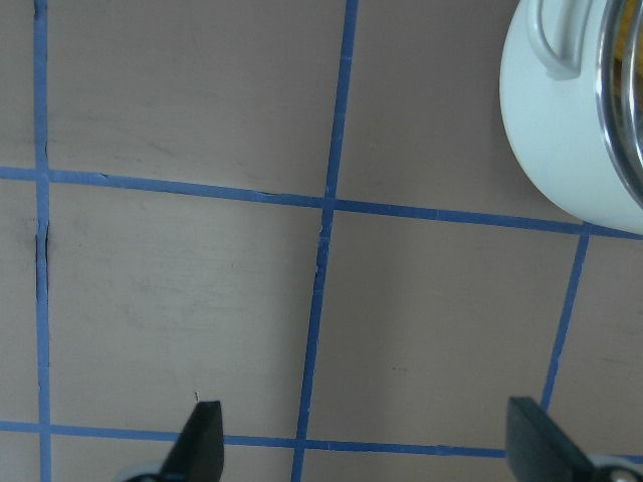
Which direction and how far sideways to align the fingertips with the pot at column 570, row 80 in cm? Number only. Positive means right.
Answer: +13
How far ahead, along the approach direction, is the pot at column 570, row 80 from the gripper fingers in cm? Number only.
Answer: 13
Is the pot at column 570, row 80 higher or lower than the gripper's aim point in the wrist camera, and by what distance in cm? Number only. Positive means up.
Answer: +14
